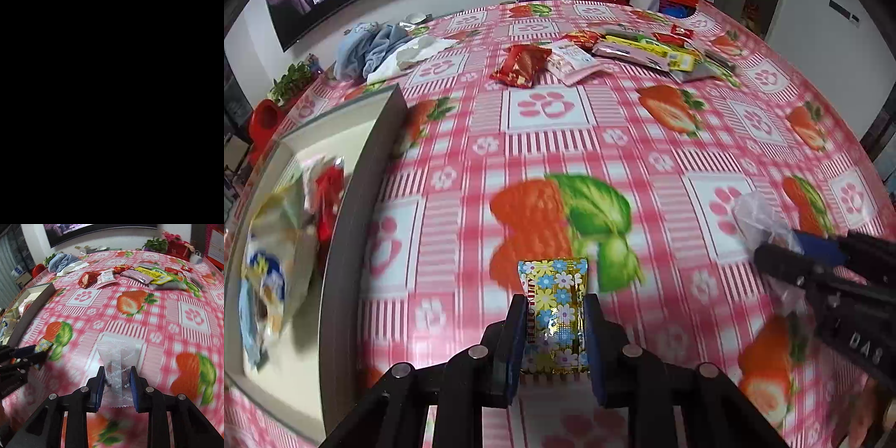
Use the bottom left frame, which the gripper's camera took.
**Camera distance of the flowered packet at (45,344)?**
about 17.3 centimetres

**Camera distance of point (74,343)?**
about 17.0 centimetres

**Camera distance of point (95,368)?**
about 14.3 centimetres

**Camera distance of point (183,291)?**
about 20.7 centimetres

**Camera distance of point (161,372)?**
about 12.4 centimetres

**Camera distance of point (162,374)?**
about 12.2 centimetres

